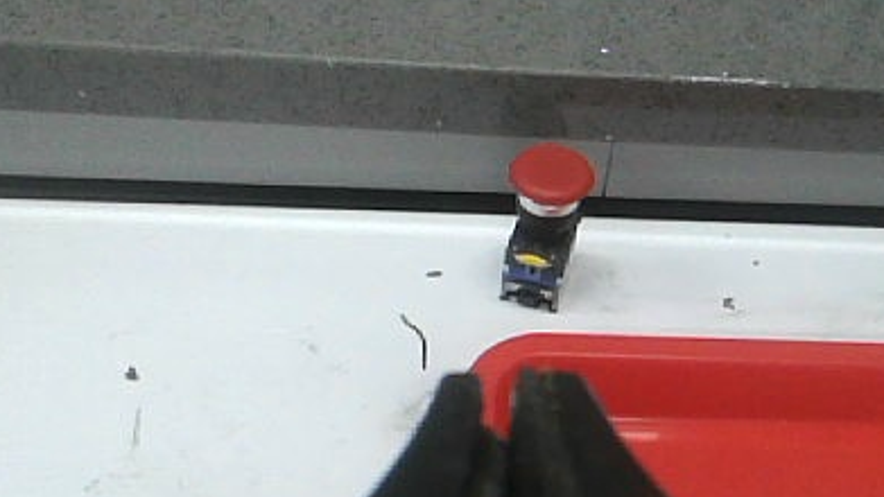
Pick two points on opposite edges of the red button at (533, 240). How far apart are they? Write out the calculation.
True span ≈ 8.0 cm
Opposite edges: (515, 300), (562, 146)
Span in the image = √((562 − 515)² + (300 − 146)²) = 161 px
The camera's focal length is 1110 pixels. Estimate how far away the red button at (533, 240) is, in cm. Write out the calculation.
Depth = focal length × true span ÷ span in the image = 1110 × 8.0 ÷ 161 = 55.2 cm
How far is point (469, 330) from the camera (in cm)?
52.6
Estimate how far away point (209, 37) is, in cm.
52.3
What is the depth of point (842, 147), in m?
0.563
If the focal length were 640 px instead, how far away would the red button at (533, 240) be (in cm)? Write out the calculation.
Depth = focal length × true span ÷ span in the image = 640 × 8.0 ÷ 161 = 31.8 cm
